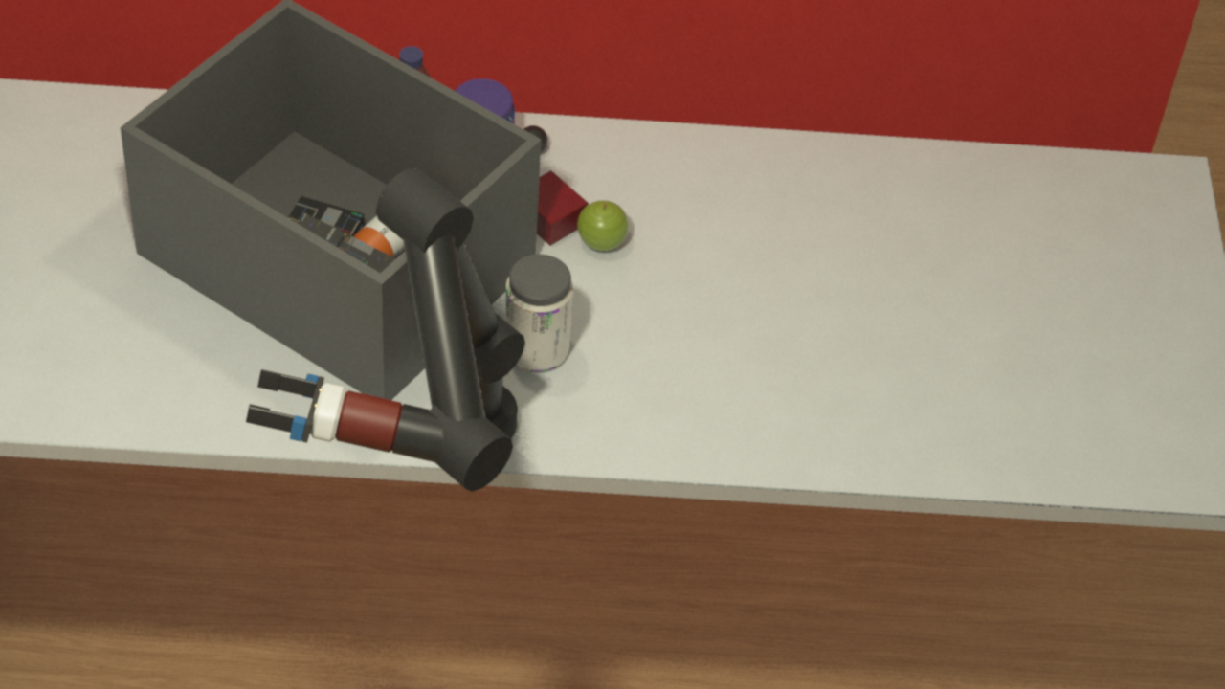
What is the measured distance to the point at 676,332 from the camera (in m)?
3.021

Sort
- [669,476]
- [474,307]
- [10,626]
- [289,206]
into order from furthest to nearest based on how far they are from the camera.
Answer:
[10,626]
[289,206]
[669,476]
[474,307]

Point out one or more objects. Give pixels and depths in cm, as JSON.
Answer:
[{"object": "jar", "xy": [541, 309], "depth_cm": 287.6}]

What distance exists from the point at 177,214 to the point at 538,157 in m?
0.440

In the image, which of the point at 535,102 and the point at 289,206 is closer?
the point at 289,206

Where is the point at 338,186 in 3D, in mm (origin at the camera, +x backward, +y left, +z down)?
(-3148, 355, -205)

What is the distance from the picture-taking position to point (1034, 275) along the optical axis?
3.120m

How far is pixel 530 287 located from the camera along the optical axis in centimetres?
287.4

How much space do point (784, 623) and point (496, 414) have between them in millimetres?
955

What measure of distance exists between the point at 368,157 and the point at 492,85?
184mm

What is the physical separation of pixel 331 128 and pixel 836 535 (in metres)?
1.111

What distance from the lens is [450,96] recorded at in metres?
2.956

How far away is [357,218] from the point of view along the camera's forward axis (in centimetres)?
307.3

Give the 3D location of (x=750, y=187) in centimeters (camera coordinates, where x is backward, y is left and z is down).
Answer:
(-319.4, -18.1, -20.7)

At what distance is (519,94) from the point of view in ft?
11.790

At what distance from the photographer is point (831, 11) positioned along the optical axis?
3451 mm

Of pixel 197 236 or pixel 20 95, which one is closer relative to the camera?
pixel 197 236

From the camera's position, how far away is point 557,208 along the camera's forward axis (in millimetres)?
3091
